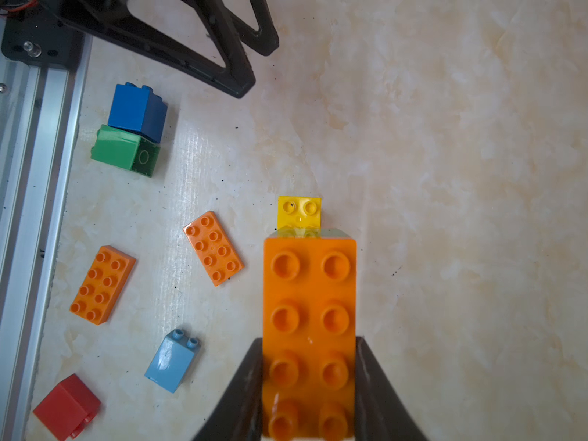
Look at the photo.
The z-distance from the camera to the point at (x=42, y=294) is 26 centimetres.
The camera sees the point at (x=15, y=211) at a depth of 27 centimetres.
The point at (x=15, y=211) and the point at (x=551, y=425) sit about 58 centimetres from each other.
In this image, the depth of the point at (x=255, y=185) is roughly 26 centimetres.
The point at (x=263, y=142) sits 26 centimetres from the camera.
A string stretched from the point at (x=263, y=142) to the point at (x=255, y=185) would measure 4 centimetres.
